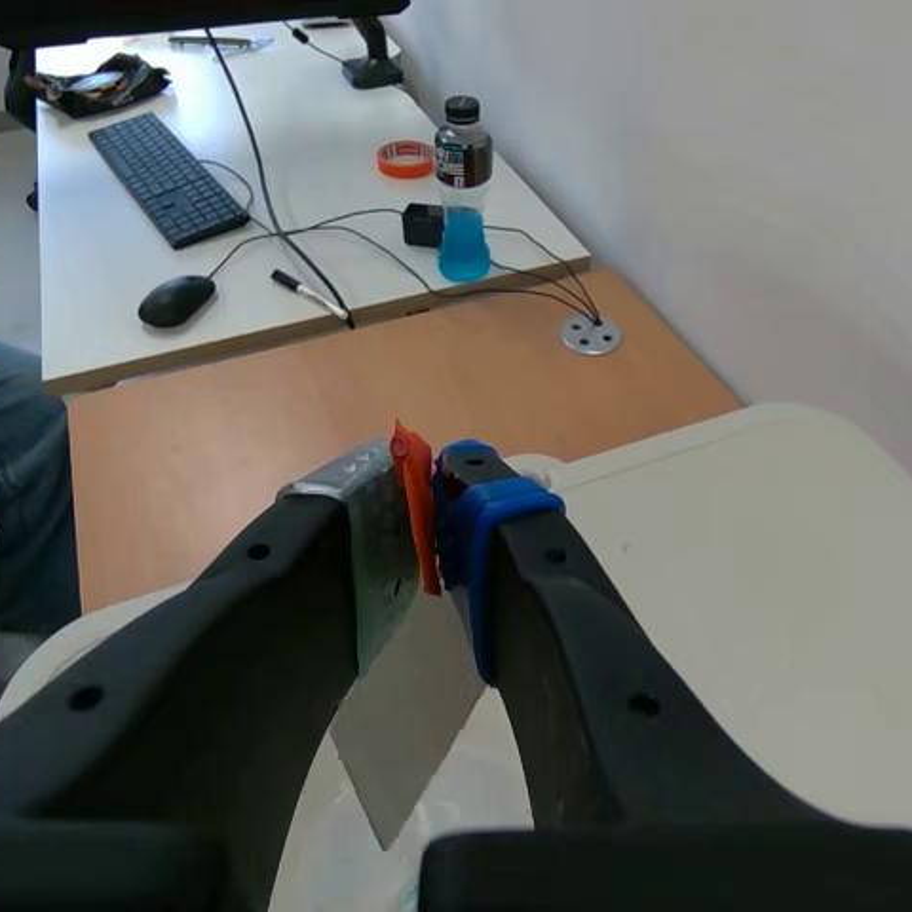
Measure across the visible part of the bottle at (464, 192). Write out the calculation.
Actual span ≈ 22.3 cm
Edges: (464, 97), (464, 282)
Span in the image = 282 - 97 = 185 px
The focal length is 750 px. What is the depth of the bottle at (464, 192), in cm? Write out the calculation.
Distance from the camera = focal length · actual span / span in the image = 750 · 22.3 / 185 = 90.4 cm
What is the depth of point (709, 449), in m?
0.498
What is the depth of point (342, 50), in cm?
146.5
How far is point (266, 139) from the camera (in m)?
1.202
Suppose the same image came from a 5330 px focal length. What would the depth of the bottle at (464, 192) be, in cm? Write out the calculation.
Distance from the camera = focal length · actual span / span in the image = 5330 · 22.3 / 185 = 642.5 cm
